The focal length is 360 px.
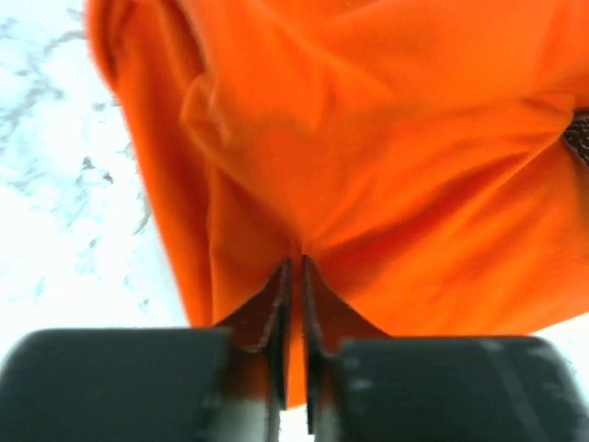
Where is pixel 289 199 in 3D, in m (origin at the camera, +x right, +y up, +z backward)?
(-0.004, 0.009, -0.140)

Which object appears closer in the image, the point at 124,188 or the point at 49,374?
the point at 49,374

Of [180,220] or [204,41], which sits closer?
[204,41]

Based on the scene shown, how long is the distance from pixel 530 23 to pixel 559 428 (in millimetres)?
151

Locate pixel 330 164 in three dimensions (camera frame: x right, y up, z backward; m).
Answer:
(0.012, 0.022, -0.140)

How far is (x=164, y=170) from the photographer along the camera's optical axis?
0.438 ft

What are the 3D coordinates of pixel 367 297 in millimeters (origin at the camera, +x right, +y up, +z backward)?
(30, -34, -161)

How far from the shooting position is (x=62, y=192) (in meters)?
0.133

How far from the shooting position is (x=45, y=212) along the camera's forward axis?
0.133 meters

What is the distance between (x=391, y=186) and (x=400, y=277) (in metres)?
0.042

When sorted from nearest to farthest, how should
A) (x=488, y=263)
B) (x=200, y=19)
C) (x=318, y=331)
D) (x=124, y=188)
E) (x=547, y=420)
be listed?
(x=547, y=420), (x=318, y=331), (x=200, y=19), (x=124, y=188), (x=488, y=263)

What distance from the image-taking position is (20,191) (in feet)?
0.423

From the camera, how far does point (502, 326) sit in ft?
0.595

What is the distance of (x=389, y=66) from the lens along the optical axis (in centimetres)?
12.7

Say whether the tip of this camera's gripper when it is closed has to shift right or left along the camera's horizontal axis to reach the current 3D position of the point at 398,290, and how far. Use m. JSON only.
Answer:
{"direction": "right", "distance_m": 0.046}

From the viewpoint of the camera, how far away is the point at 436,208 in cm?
15.7

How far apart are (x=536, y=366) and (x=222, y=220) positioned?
12.1 cm

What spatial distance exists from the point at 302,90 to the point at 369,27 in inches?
1.22

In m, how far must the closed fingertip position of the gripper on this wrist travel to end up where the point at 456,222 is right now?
0.074

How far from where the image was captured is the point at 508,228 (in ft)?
0.557

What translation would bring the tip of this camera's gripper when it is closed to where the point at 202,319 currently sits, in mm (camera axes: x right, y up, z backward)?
(-40, -23, -7)

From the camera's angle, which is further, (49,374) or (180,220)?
(180,220)

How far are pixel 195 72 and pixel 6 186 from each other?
7.9 centimetres

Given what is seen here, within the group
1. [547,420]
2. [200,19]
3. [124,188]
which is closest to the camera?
[547,420]

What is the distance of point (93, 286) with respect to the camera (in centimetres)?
14.8

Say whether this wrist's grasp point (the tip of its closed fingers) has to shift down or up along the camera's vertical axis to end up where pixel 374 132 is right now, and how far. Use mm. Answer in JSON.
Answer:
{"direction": "up", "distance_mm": 53}

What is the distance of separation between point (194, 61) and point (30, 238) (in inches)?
3.56
